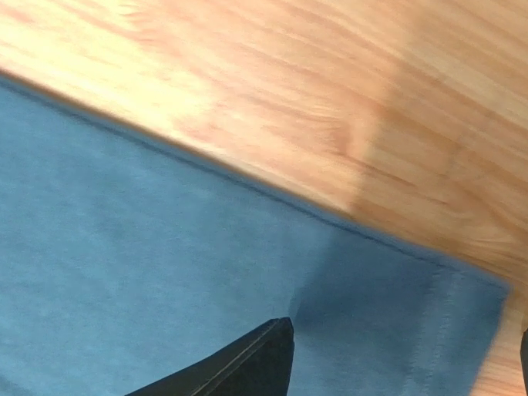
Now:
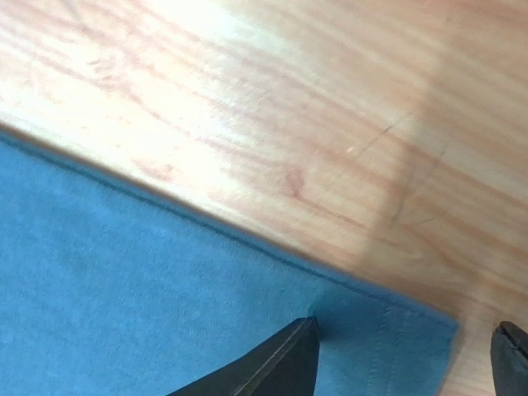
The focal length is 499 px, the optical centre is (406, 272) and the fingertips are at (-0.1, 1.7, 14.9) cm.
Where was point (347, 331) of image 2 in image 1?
[393, 295]
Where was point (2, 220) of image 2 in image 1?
[38, 187]
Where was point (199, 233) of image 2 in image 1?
[241, 196]
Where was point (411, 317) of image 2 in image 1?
[461, 279]
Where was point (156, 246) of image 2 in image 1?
[196, 210]
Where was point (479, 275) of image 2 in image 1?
out of view
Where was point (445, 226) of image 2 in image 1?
[498, 183]
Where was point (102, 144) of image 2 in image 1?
[140, 103]
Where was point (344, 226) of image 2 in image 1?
[393, 185]
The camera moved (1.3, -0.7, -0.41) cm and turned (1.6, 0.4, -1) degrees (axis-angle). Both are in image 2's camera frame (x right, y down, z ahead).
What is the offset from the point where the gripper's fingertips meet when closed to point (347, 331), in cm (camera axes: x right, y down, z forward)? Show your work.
Match in image 1: (393, 295)
Lens distortion: small
Corrected for the turn = (393, 295) rotated by (-1.6, -0.4, 1) degrees = (389, 309)
Parallax in x = 389 - 347 = 42 px
Pixels from centre = 389 - 406 = -17 px
Depth = (focal length · move right - pixels from centre · move ahead) / parallax = (499 · 1.3 - (-17) · (-0.41)) / 42 = (648.7 - 6.97) / 42 = 641.73 / 42 = 15.3 cm
Right of the camera = (x - centre x) · depth / focal length = (347 - 406) · 15.3 / 499 = -1.8 cm
Down from the camera = (y - centre y) · depth / focal length = (331 - 272) · 15.3 / 499 = 1.8 cm
Offset = (right, down, depth) - fingertips = (-1.8, 1.8, 15.3) - (-0.1, 1.7, 14.9) = (-1.7, 0.1, 0.4) cm
If I closed now, would that point be between the fingertips? yes
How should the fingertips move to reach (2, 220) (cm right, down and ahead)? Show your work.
Match in image 1: (38, 187)
Lens distortion: small
Corrected for the turn = (38, 187) rotated by (-1.6, -0.4, 1) degrees = (36, 194)
Parallax in x = 36 - 2 = 34 px
Pixels from centre = 36 - 406 = -370 px
Depth = (focal length · move right - pixels from centre · move ahead) / parallax = (499 · 1.3 - (-370) · (-0.41)) / 34 = (648.7 - 151.7) / 34 = 497 / 34 = 14.6 cm
Right of the camera ≈ -12.0 cm
Down from the camera ≈ -1.5 cm
Offset = (right, down, depth) - fingertips = (-12.0, -1.5, 14.6) - (-0.1, 1.7, 14.9) = (-11.9, -3.2, -0.3) cm
If I closed now, would that point be between the fingertips? no
